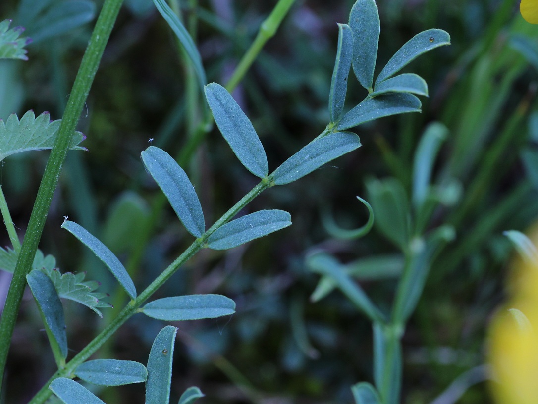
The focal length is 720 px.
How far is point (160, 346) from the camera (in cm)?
8.3
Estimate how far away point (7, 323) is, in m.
0.084
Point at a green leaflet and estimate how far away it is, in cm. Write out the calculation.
Position in the image: (340, 72)
Edges: (334, 122), (347, 25)
Span in the image = sqrt((347 - 334)^2 + (122 - 25)^2) = 98 px
True span: about 1.1 cm
Distance = focal length * true span / span in the image = 720 * 1.1 / 98 = 8.1 cm
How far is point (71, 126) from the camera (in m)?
0.085
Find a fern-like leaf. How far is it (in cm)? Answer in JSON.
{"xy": [77, 289], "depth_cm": 8.6}
